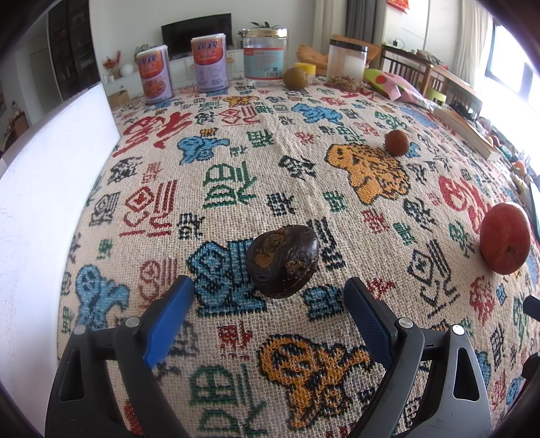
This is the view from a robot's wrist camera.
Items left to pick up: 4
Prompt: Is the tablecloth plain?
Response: Patterned

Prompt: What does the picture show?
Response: A black gripper reaches over a table with a colourful patterned cloth, with a dark round object in the middle, other round objects around it and cans and jars at the back.

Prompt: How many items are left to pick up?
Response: 4 items left

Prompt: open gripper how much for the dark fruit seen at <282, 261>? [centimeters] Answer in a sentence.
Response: My estimate is 3.9 cm.

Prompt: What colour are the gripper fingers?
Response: Black

